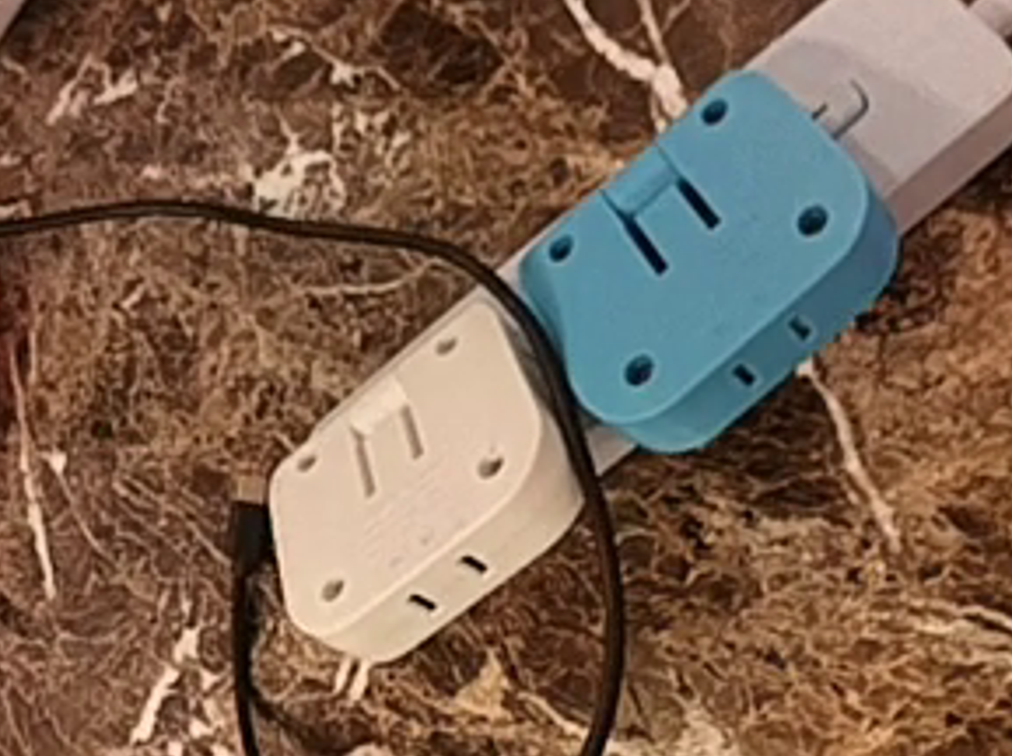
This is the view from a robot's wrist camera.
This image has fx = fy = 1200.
Q: To wedge a folded napkin into the gap between the blue plug and the white power strip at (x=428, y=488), which side of the white power strip should it go against, from the camera's view: left or right?
A: right
Q: To widen the gap between the blue plug and the white power strip by moving only the white power strip, should it be shoved right or left in the image?
A: left
Q: In image coordinates where y increases downward, which object has the smaller y value: the blue plug or the white power strip?
A: the blue plug
